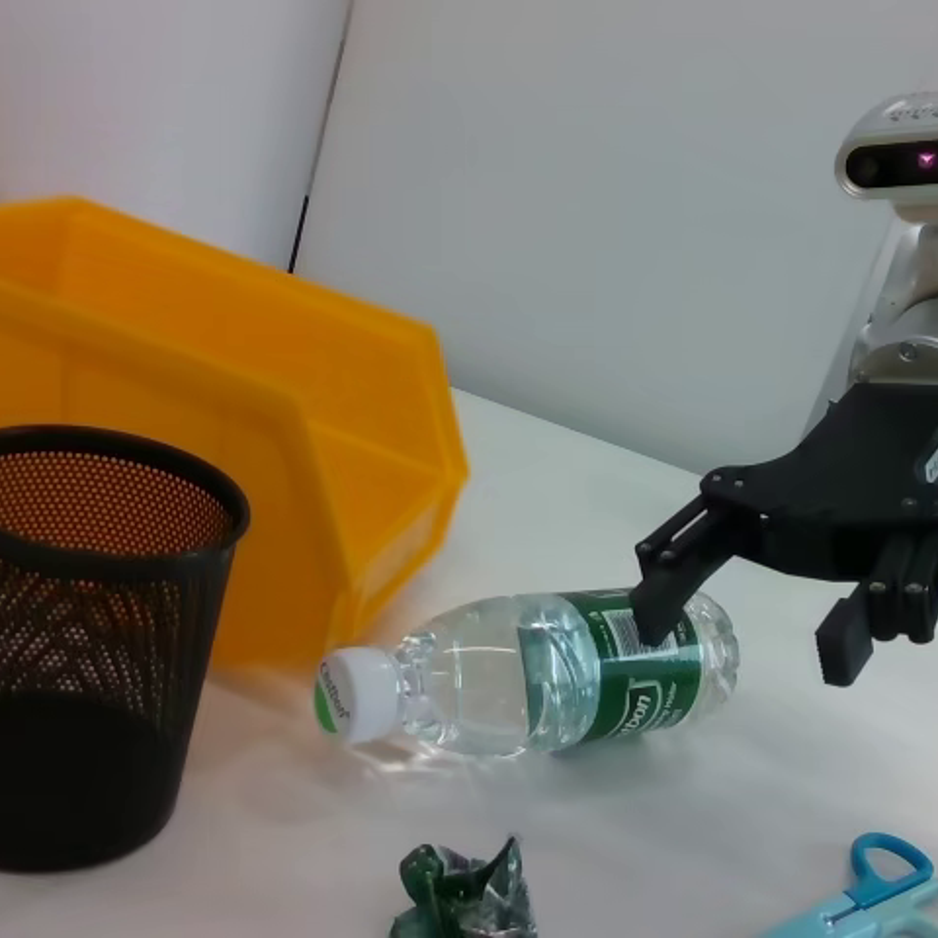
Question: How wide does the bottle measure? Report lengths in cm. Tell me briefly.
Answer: Measured across, the bottle comes to 6 cm.

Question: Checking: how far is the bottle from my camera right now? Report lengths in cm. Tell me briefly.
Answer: The camera is separated from the bottle by 43 cm.

